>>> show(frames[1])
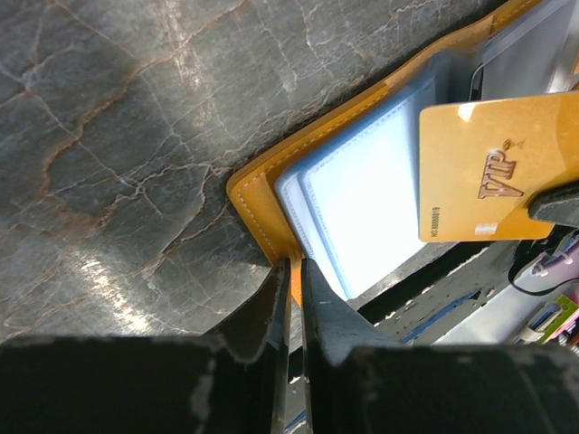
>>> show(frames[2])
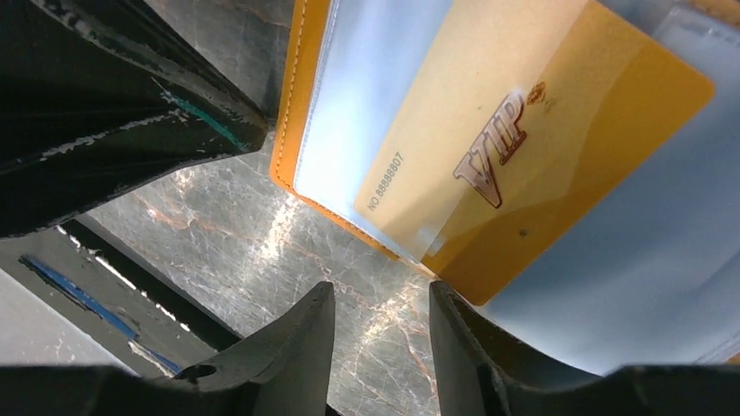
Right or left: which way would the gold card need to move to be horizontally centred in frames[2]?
left
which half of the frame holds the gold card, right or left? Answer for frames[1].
right
